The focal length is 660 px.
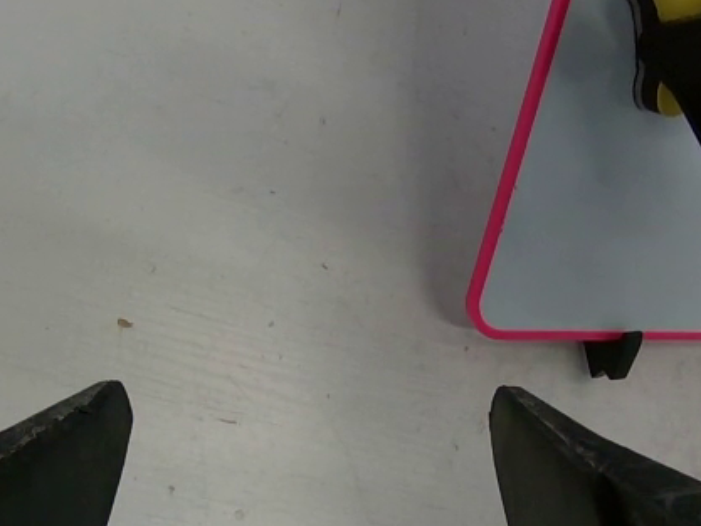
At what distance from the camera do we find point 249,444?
31.3cm

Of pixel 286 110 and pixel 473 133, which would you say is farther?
pixel 473 133

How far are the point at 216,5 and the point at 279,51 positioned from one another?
40 mm

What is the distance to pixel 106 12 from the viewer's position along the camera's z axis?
0.335 metres

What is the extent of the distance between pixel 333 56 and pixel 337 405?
0.638 ft

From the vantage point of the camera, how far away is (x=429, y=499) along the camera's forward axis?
0.344m

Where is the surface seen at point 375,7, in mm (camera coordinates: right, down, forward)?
(14, -149, 401)

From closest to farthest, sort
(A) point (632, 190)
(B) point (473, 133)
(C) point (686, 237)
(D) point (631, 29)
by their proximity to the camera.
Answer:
(D) point (631, 29) < (A) point (632, 190) < (C) point (686, 237) < (B) point (473, 133)

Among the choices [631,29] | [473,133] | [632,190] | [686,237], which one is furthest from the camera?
[473,133]

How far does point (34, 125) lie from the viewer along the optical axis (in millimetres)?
308

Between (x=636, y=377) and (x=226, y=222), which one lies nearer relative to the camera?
(x=226, y=222)

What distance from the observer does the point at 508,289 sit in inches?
13.42

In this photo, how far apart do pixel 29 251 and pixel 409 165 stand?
20.6cm

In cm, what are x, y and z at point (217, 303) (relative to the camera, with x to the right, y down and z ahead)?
(-6.5, 2.0, 32.3)

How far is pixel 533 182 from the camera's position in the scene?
1.052 ft

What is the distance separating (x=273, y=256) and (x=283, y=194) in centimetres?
3.4

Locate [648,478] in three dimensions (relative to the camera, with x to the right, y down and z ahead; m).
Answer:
(0.041, 0.029, 0.089)

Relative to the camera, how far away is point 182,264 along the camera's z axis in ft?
1.052

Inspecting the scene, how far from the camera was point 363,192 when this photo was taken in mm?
370

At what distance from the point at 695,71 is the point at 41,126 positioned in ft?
0.934

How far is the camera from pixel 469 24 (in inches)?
16.79

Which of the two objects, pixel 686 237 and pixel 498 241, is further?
pixel 686 237

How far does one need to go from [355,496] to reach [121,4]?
0.275 metres
